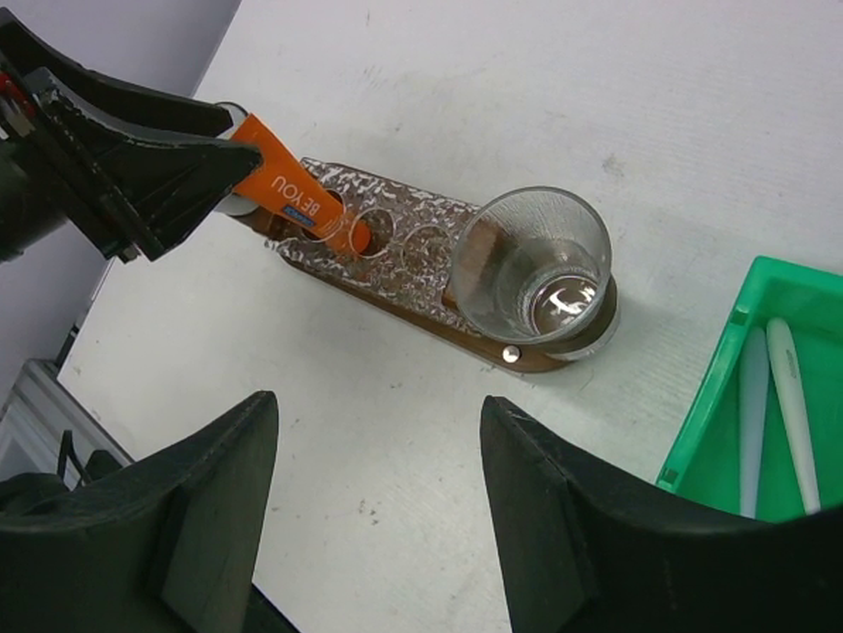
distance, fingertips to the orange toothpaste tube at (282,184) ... 25 cm.
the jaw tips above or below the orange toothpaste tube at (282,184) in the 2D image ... Below.
